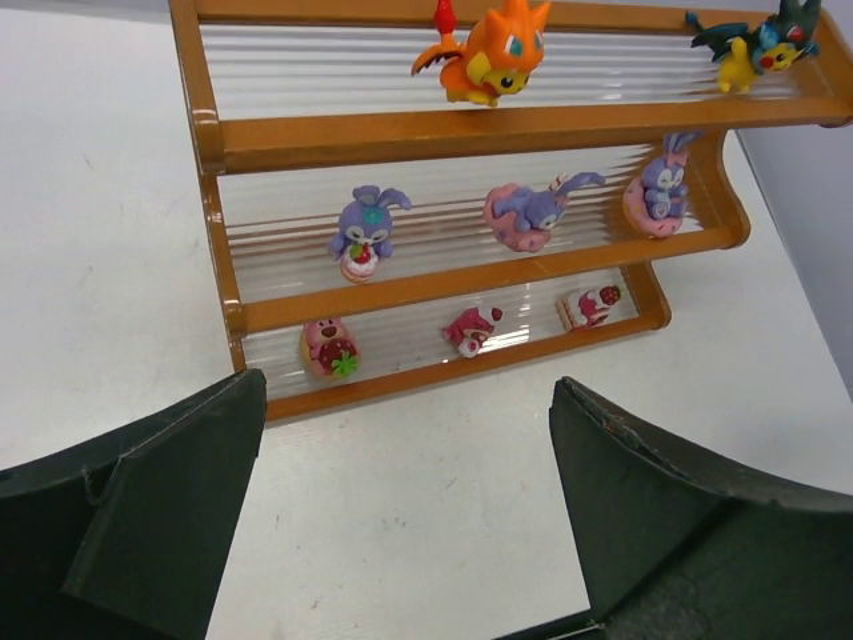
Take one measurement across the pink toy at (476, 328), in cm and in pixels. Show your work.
True size ≈ 3.4 cm
Opposite edges: (462, 314), (487, 338)
Size in the image = √((487 − 462)² + (338 − 314)²) = 35 px
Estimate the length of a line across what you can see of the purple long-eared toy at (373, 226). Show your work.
True size ≈ 3.5 cm
Opposite edges: (342, 214), (391, 234)
Size in the image = √((391 − 342)² + (234 − 214)²) = 53 px
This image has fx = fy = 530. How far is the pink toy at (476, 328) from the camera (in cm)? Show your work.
Distance from the camera = focal length × true size / size in the image = 530 × 3.4 / 35 = 51.5 cm
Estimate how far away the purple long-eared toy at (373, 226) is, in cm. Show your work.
Distance from the camera = focal length × true size / size in the image = 530 × 3.5 / 53 = 35.0 cm
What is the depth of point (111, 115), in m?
0.535
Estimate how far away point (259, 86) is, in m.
0.277
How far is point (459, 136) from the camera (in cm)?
27.9
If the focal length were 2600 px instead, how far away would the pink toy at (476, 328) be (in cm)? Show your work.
Distance from the camera = focal length × true size / size in the image = 2600 × 3.4 / 35 = 252.6 cm
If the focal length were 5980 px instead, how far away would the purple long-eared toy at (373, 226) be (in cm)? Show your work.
Distance from the camera = focal length × true size / size in the image = 5980 × 3.5 / 53 = 394.9 cm
